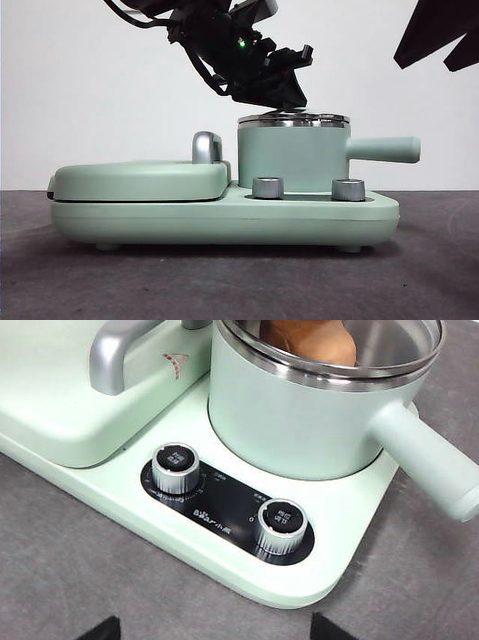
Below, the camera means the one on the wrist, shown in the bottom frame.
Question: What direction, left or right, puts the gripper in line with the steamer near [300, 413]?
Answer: right

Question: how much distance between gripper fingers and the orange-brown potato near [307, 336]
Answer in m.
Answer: 0.240 m

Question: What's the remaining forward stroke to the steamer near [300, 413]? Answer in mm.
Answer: 169 mm

